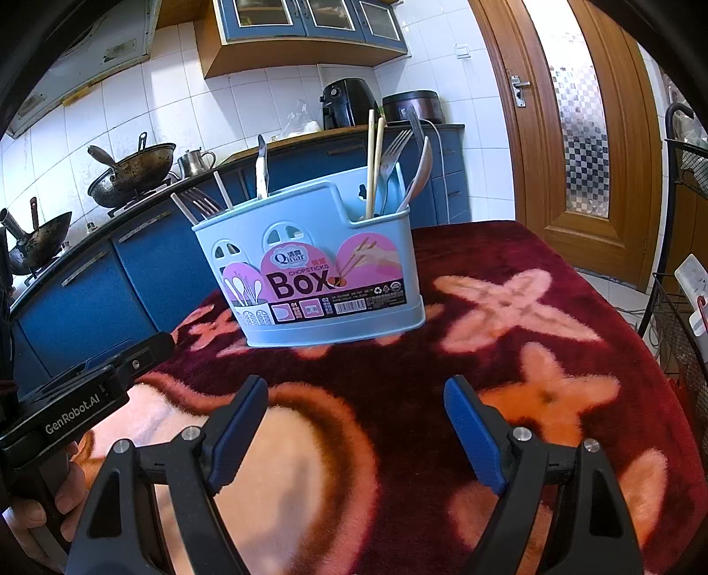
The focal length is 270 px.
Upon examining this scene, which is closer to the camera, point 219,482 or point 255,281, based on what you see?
point 219,482

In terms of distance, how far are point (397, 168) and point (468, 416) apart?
195mm

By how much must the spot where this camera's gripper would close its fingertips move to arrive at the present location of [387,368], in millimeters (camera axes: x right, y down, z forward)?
(23, 9, 69)

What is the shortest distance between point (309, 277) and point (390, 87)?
178.2 cm

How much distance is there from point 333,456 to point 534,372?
0.465 feet

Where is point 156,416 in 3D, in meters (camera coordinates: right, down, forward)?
(-0.190, 0.105, 0.193)

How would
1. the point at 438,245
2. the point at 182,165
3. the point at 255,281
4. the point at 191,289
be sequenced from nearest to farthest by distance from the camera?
1. the point at 255,281
2. the point at 438,245
3. the point at 191,289
4. the point at 182,165

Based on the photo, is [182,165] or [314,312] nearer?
[314,312]

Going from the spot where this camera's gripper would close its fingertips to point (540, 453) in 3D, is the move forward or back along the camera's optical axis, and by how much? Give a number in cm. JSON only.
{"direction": "back", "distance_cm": 7.0}

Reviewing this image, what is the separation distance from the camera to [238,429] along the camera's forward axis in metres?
0.08

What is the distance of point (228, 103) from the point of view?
87.4 cm

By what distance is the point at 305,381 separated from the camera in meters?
0.20

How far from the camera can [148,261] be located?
514mm

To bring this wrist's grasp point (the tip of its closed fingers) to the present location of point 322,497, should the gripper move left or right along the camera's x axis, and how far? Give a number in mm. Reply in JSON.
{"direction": "left", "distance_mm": 19}

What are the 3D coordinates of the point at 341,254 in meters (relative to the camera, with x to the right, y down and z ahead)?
(-0.010, -0.040, 0.207)

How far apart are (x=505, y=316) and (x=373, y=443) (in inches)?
6.23

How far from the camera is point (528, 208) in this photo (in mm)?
1187

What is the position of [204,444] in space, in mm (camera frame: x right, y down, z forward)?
(-48, 44, 69)

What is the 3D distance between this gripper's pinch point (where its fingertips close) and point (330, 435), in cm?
5.5

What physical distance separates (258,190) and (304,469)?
0.24 metres

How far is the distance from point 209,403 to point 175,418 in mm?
39

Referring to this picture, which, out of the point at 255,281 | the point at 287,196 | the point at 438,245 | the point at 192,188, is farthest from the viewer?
the point at 192,188

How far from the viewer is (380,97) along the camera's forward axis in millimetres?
1389

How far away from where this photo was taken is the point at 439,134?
1002mm

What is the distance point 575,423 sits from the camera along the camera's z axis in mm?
107

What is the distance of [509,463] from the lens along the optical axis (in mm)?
62

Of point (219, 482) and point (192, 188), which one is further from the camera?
point (192, 188)
